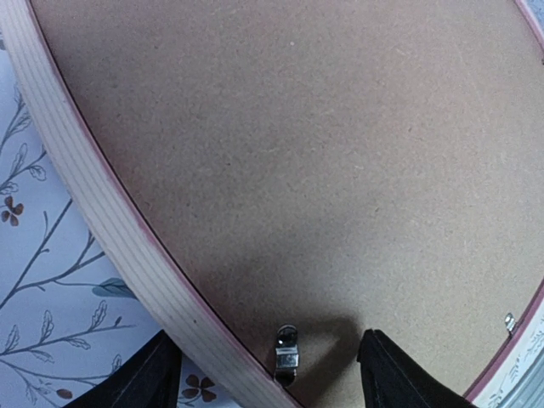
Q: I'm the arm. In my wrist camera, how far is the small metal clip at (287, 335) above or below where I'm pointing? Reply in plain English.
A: 4 mm up in the tool frame.
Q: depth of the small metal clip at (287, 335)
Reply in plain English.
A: Somewhere near 93 mm.
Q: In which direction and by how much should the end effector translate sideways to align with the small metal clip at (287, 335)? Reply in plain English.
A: 6 mm to the right, more or less.
